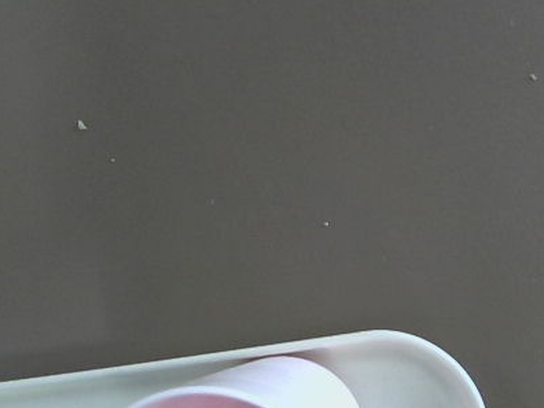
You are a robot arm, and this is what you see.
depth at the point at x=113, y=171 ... 257 millimetres
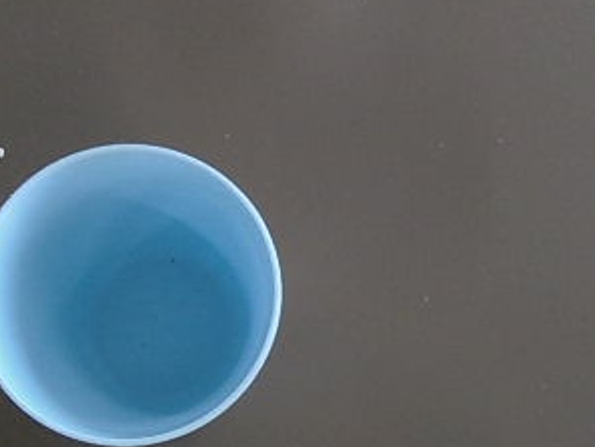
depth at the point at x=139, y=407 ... 304 millimetres
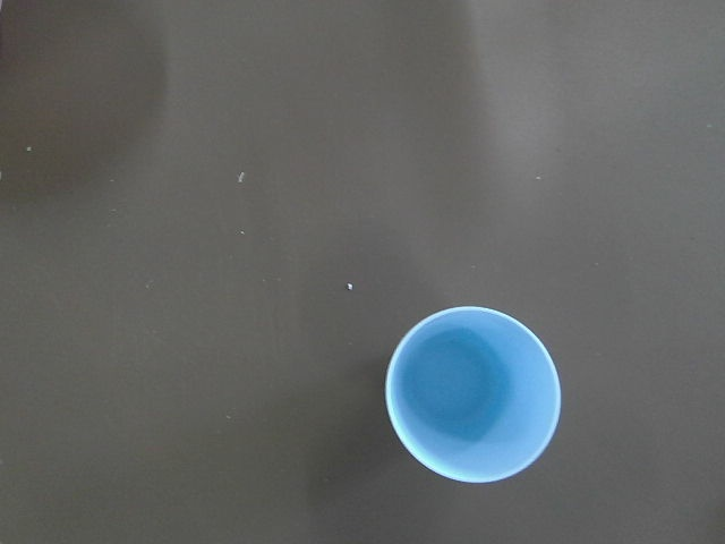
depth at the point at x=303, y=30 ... 350 millimetres
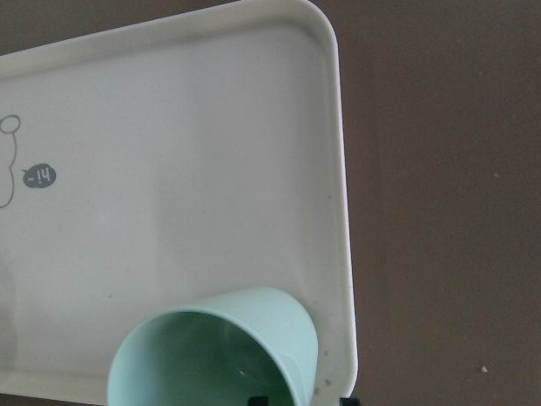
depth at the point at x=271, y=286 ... 222 millimetres
